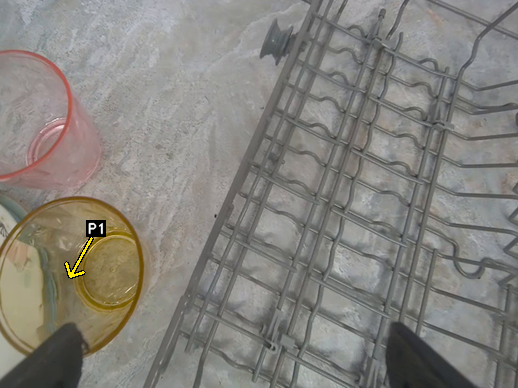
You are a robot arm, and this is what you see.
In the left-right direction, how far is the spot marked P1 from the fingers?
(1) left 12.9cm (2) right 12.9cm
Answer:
(1) left 12.9cm
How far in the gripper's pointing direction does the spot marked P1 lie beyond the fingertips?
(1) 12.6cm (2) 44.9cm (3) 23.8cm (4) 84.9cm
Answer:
(1) 12.6cm
